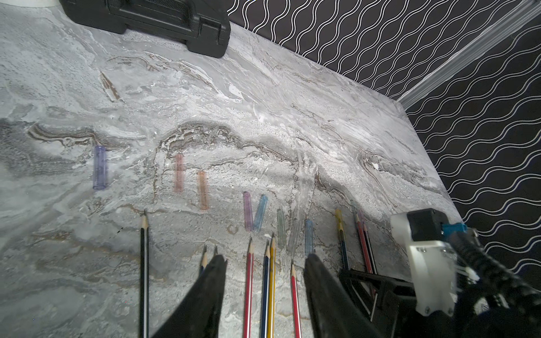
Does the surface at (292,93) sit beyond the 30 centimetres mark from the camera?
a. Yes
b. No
a.
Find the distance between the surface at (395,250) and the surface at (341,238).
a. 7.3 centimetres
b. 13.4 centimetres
b.
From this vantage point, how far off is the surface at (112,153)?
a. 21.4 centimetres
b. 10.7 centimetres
a.
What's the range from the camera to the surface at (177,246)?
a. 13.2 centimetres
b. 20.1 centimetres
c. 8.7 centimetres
b.
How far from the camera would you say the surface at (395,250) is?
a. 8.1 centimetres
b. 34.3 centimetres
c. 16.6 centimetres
b.
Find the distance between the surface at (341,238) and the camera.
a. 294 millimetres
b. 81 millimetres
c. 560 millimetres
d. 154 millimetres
a.
